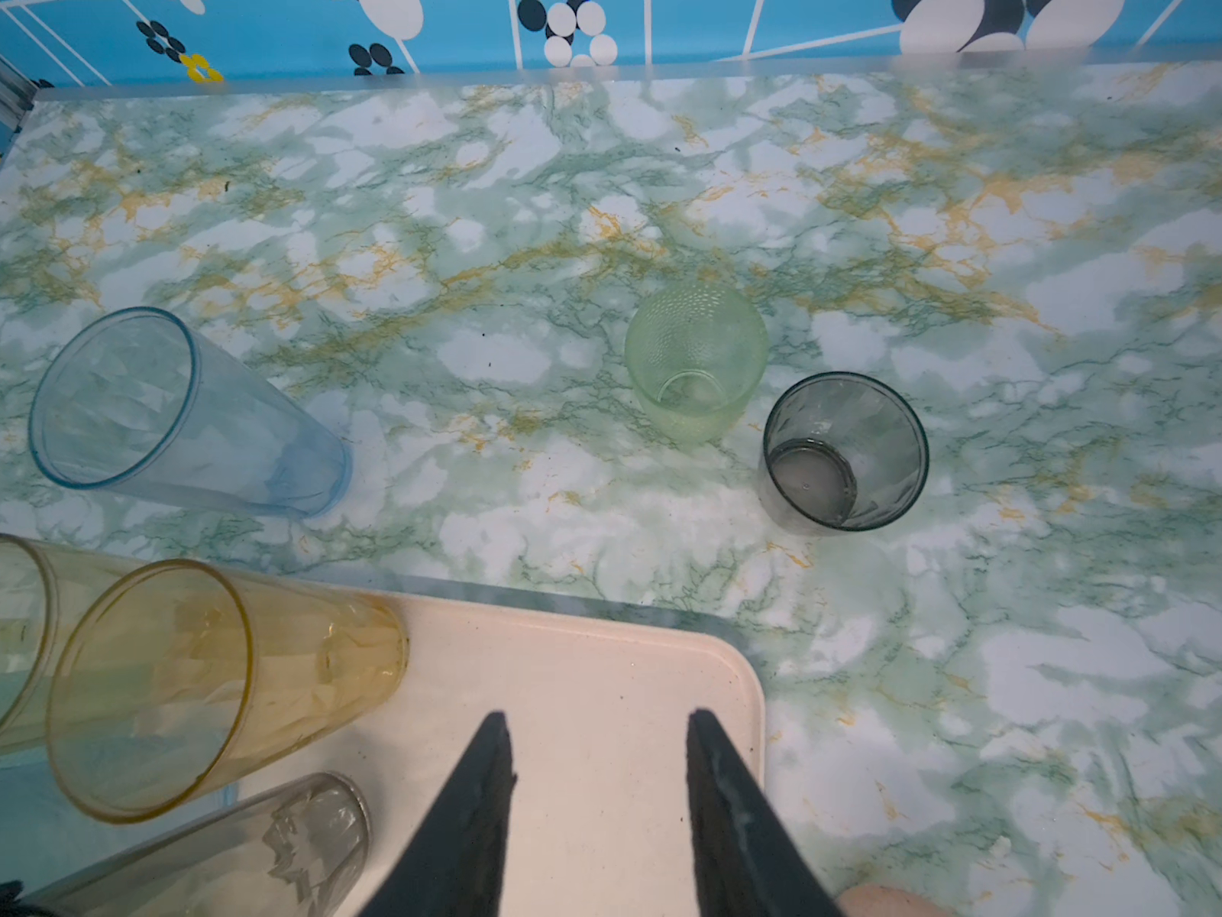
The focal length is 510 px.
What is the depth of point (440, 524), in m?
0.34
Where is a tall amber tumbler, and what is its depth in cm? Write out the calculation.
Pixel: (288, 638)
Edge pixels: (159, 563), (260, 766)
Apparent span = sqrt((260 - 159)^2 + (766 - 563)^2) = 227 px
Actual span: about 8.3 cm
Distance from the camera = focal length * actual span / apparent span = 510 * 8.3 / 227 = 18.6 cm
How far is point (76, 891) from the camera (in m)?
0.16
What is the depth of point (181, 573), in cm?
20.1
